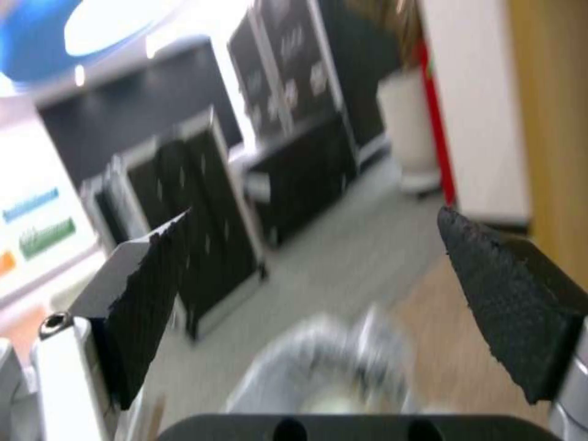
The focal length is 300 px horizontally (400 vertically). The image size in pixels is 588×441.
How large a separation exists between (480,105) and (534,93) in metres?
0.751

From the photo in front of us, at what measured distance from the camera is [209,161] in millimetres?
1322

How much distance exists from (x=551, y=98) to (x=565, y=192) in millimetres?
78

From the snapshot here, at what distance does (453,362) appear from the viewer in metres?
0.678

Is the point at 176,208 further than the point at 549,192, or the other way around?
the point at 176,208

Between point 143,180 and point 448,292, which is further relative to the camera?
point 143,180

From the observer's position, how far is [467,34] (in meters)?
0.843

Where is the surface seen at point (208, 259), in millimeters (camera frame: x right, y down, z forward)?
(-378, 128, 1341)

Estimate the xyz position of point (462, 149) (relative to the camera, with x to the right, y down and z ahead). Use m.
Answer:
(0.568, -0.180, 0.986)

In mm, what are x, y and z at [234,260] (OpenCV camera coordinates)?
(-274, 138, 1401)

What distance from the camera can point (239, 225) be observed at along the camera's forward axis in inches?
55.39

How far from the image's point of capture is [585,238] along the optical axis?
32.3 centimetres

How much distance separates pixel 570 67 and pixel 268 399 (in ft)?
1.195

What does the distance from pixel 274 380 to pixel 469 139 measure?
0.946 m

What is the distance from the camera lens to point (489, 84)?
84.5 centimetres

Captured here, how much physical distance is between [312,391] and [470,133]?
0.924 meters

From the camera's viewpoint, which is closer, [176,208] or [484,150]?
[484,150]

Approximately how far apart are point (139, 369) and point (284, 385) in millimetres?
221

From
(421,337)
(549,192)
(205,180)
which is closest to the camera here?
(549,192)

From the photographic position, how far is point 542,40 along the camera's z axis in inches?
9.60

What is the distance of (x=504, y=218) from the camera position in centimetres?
95.5

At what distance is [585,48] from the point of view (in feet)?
0.913

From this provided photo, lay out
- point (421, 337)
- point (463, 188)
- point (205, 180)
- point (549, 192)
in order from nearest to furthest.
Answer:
1. point (549, 192)
2. point (421, 337)
3. point (463, 188)
4. point (205, 180)
